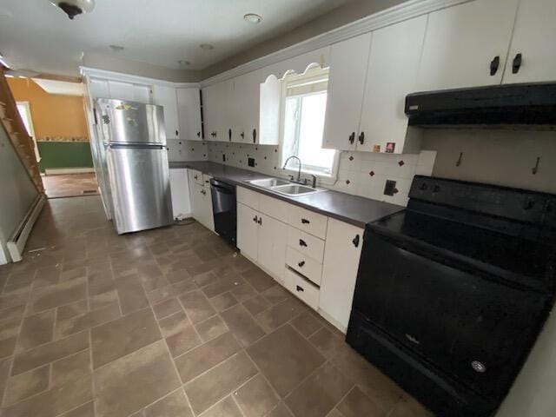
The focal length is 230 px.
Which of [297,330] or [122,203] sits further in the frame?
[122,203]

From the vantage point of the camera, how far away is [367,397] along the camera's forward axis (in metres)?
1.29

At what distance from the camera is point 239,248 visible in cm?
271

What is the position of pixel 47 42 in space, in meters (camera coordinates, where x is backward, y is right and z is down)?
(-2.85, -2.89, -2.09)

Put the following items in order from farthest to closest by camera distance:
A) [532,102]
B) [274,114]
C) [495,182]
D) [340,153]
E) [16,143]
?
[16,143], [274,114], [340,153], [495,182], [532,102]

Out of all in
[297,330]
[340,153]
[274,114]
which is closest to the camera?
[297,330]

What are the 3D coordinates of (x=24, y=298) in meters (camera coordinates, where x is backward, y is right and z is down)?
(-1.92, -2.13, 0.76)

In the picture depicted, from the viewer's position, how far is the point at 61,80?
4.81 m

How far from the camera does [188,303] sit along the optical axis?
1.94 meters

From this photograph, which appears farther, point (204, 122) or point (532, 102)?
point (204, 122)

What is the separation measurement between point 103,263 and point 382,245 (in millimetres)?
2773

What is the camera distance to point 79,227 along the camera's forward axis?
11.0 feet

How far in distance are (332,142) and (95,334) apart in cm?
226

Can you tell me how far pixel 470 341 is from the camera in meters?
1.03

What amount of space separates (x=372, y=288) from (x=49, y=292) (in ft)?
8.78

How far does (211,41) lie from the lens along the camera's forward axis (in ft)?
8.54

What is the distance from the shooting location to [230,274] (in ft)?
7.76

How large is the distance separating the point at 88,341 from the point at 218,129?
8.99ft

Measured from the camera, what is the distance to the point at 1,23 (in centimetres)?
234

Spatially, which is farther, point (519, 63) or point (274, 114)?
point (274, 114)

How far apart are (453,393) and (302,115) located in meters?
2.54

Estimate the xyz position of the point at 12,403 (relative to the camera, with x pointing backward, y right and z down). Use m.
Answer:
(-1.19, -1.38, 1.02)

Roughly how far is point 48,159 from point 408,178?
368 inches
